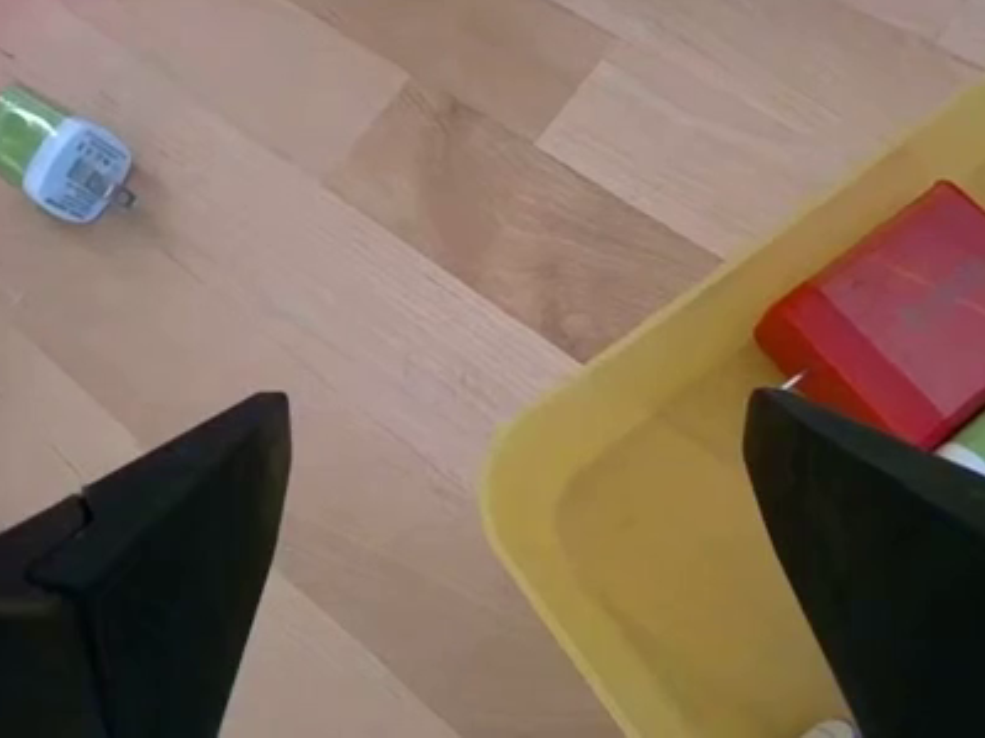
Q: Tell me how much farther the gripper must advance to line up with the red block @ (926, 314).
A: about 7.3cm
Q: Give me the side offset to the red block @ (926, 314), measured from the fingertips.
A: 9.7cm right
